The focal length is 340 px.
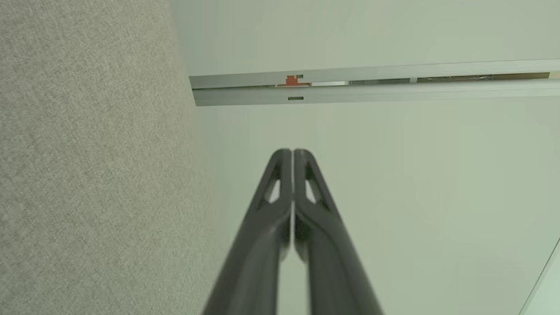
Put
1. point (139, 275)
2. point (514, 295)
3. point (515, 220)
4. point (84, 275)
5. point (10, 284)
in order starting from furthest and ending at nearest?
point (514, 295) → point (515, 220) → point (139, 275) → point (84, 275) → point (10, 284)

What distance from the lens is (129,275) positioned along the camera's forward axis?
25.5cm

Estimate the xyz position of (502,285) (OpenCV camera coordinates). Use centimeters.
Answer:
(67.7, 39.0, 102.5)

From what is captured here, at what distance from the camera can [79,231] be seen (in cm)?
20.4

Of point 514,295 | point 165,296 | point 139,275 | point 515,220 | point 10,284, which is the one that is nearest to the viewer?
point 10,284

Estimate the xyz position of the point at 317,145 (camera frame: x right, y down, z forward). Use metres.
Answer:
(0.090, -0.031, 0.816)

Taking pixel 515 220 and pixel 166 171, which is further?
pixel 515 220

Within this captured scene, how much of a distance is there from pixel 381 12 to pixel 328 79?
0.550 ft

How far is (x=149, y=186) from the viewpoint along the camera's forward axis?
0.940ft

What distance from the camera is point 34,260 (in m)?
0.172

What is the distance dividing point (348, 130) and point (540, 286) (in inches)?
31.95

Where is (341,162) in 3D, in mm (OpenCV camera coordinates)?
(153, 12, 843)

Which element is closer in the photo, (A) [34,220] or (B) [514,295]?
(A) [34,220]

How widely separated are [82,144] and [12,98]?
5.3 centimetres

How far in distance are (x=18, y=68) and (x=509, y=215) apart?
1054 millimetres

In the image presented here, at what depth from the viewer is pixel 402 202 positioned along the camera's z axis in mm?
894

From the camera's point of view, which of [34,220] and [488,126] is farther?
[488,126]

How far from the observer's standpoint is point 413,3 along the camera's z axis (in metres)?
0.622

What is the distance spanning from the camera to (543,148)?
0.767m

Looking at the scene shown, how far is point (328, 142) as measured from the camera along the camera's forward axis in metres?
0.813

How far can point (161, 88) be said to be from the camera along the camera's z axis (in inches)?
12.26

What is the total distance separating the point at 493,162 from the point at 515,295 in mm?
530

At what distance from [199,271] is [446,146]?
64.2 centimetres
